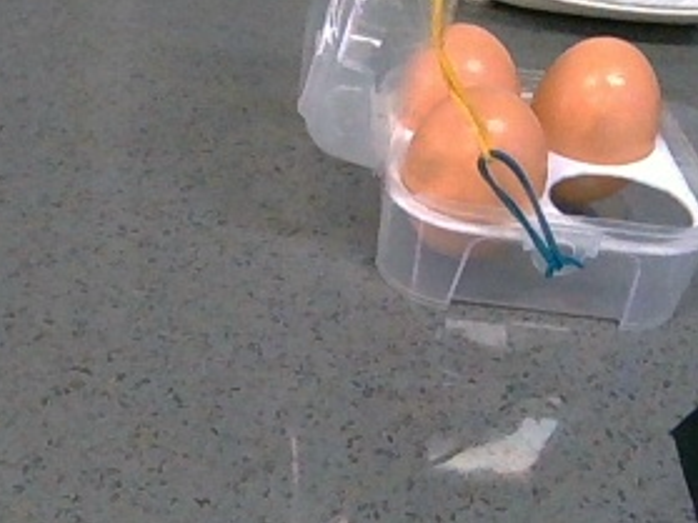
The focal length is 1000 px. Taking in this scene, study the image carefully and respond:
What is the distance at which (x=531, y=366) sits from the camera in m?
0.309

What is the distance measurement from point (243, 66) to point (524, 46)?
14.8 centimetres

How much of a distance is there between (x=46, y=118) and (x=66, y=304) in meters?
0.125

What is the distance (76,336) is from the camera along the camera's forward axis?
0.942 feet

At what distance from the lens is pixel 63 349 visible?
0.282 m

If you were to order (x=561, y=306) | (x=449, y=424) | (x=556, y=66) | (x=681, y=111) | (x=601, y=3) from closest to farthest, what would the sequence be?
(x=449, y=424), (x=561, y=306), (x=556, y=66), (x=681, y=111), (x=601, y=3)

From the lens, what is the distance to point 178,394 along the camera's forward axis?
0.274 metres

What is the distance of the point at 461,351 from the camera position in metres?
0.309

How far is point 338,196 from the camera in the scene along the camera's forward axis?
37.4 cm

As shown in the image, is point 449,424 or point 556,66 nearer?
point 449,424

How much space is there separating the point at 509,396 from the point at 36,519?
136 mm

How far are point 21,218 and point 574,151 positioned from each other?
19.0 centimetres

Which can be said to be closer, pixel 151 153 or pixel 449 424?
pixel 449 424

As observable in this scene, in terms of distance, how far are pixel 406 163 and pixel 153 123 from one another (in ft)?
0.438

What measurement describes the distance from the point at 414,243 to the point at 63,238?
0.115 meters

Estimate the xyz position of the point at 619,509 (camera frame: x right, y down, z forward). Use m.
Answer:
(0.066, 0.062, 0.267)

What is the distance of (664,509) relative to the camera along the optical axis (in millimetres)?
270

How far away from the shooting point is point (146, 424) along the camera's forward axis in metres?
0.263

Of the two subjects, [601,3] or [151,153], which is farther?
[601,3]

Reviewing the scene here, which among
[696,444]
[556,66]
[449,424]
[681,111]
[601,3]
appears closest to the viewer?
[696,444]

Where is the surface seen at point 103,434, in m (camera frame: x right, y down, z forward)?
(-0.064, 0.045, 0.258)

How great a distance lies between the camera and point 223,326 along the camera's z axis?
30.2 centimetres

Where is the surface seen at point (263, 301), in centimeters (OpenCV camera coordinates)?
(-2.7, 1.2, 31.4)
